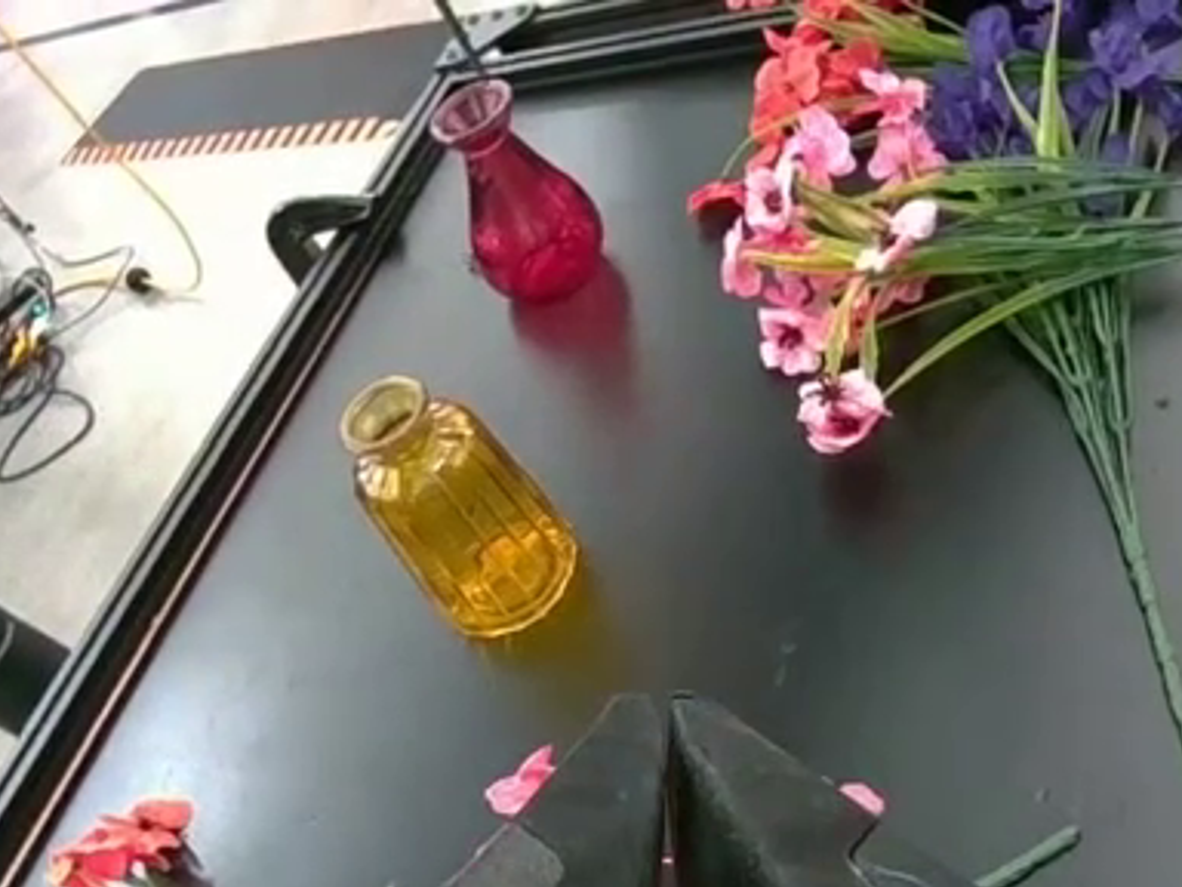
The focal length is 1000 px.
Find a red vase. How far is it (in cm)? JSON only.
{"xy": [534, 214], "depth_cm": 49.0}
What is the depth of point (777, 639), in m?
0.368
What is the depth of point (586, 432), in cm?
46.5
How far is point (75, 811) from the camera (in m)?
0.461
